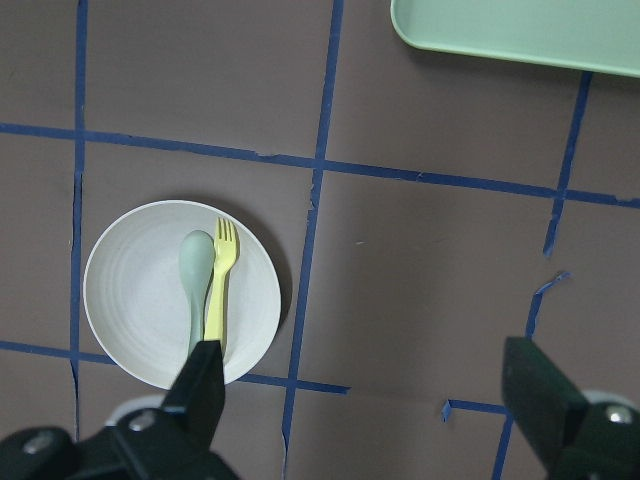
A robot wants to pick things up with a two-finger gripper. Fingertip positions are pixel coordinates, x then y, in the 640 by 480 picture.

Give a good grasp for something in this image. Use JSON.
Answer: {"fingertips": [[177, 295], [239, 290]]}

